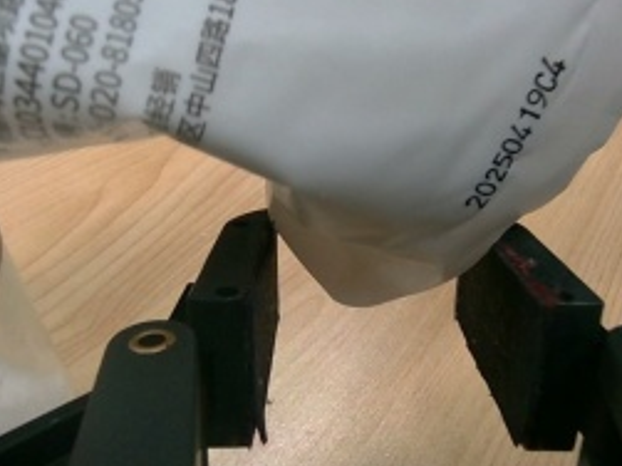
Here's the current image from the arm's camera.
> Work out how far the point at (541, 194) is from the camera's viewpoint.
About 6.8cm
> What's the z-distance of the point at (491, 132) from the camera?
About 6.1cm
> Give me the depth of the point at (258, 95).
About 6.6cm
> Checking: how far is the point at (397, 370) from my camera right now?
About 16.8cm
